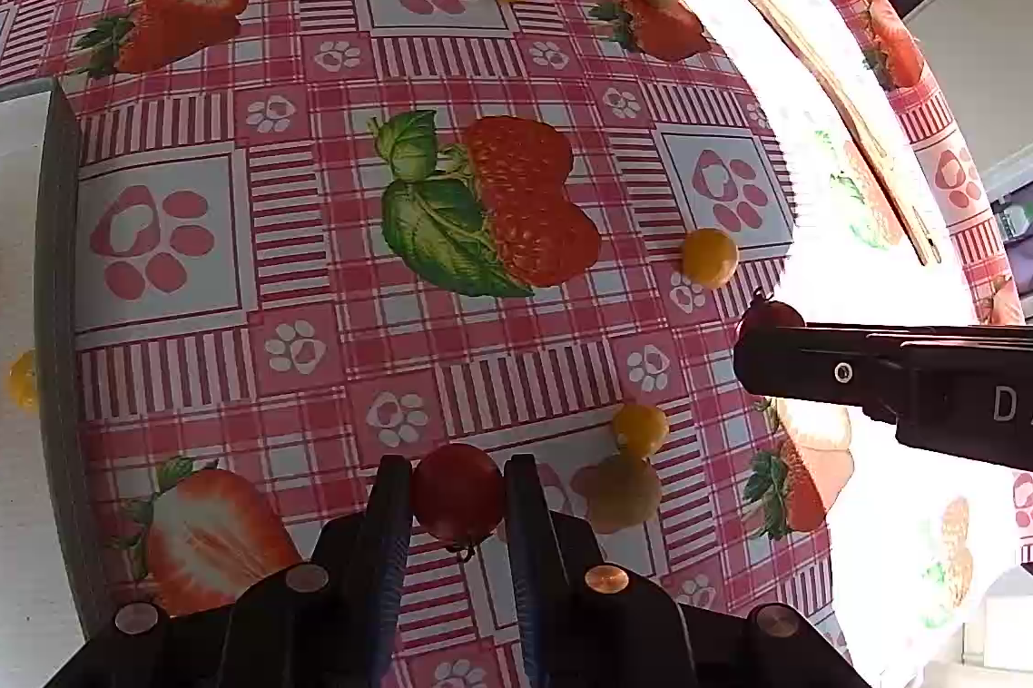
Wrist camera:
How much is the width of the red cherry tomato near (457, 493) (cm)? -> About 2.2 cm.
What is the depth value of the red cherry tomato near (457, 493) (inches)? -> About 4.6 in.
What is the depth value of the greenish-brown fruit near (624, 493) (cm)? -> About 17.2 cm.
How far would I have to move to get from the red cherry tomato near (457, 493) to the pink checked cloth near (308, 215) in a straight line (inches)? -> About 4.6 in.
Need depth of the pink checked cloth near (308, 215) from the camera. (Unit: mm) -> About 190 mm.
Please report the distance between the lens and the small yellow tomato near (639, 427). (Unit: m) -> About 0.183 m.
